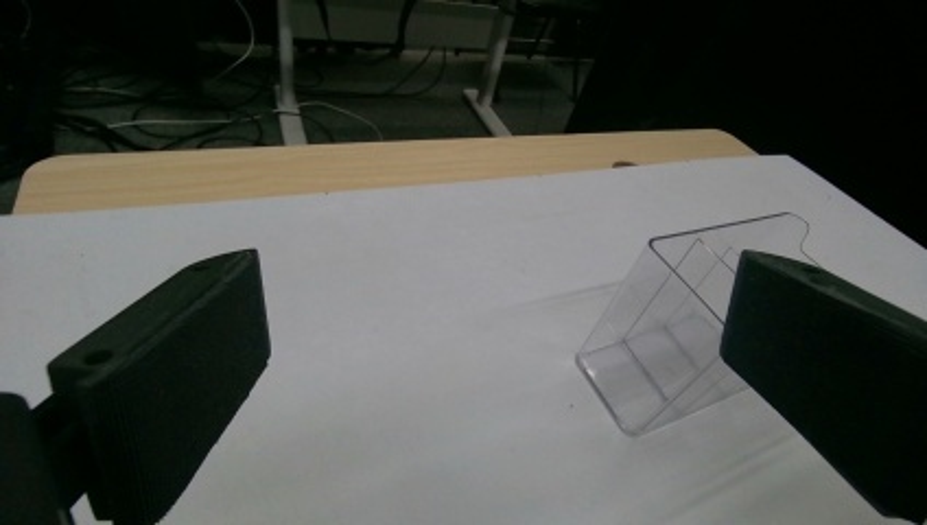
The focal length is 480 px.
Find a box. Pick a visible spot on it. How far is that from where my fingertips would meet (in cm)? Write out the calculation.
Where the fingertips would meet: pixel (504, 294), depth ≈ 11.4 cm
Box: pixel (681, 329), depth ≈ 22.6 cm
Forward = object depth − fingertip depth = 22.6 − 11.4 = 11.2 cm
Right of the fingertips ≈ 9.4 cm
Down from the fingertips ≈ 2.4 cm
Distance = √(forward² + right² + down²) = √(11.2² + 9.4² + 2.4²) = 14.8 cm
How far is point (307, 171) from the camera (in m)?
0.419
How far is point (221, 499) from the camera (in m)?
0.209
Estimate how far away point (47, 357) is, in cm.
23.7
